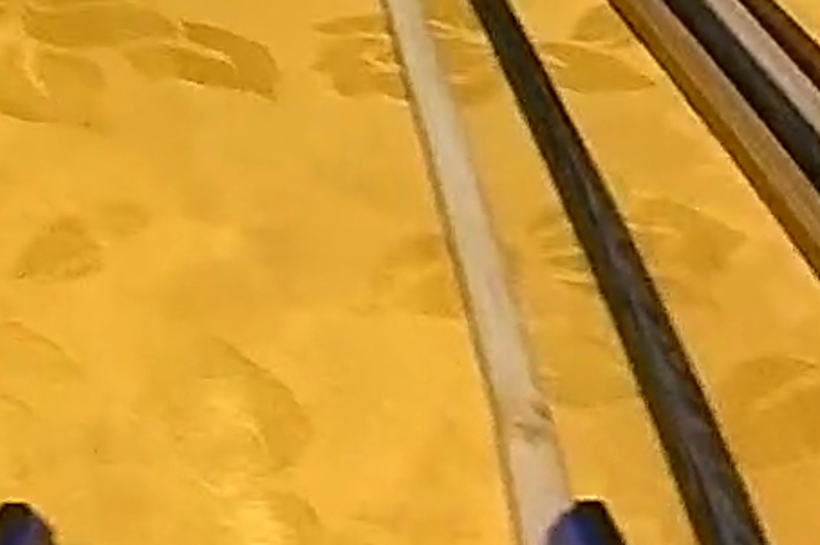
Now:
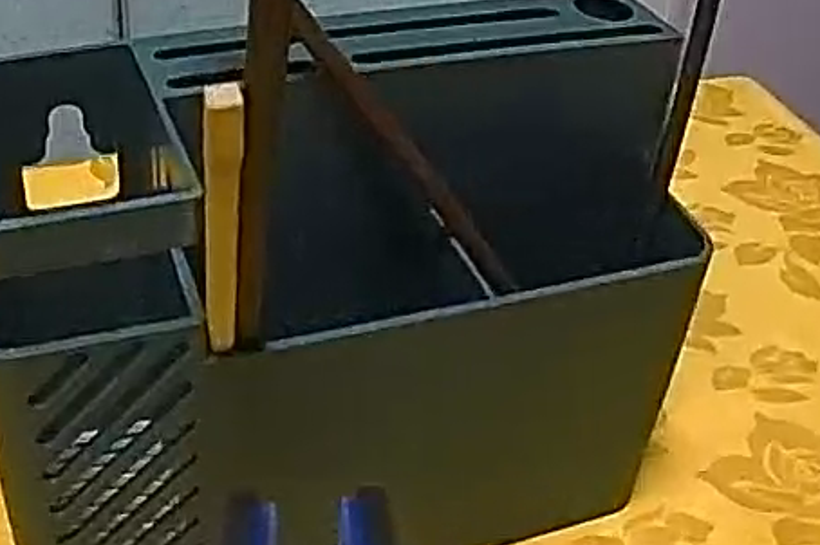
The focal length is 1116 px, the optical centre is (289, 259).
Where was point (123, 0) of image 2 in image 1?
out of view
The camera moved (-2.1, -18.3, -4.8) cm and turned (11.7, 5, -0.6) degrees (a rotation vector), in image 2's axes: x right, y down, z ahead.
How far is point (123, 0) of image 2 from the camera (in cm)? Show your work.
Same point in image 1: out of view, so can't triangulate
Depth ≈ 98.9 cm
